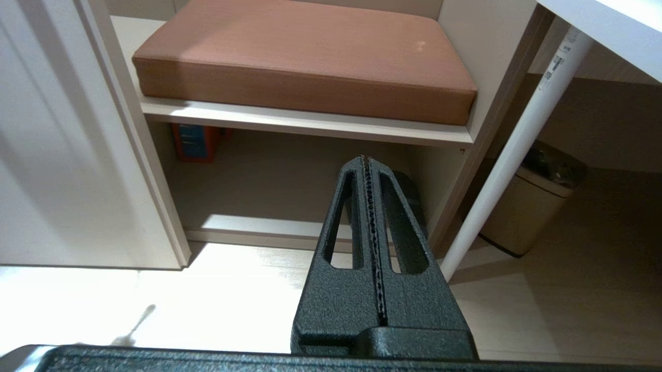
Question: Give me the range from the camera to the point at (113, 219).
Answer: 73.1 cm

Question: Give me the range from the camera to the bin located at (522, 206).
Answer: 87.4 cm

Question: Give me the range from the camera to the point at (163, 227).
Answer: 75.5 cm

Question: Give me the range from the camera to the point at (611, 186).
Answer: 122.3 cm

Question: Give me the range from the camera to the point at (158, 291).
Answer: 82.2 cm

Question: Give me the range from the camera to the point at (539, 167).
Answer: 82.6 cm

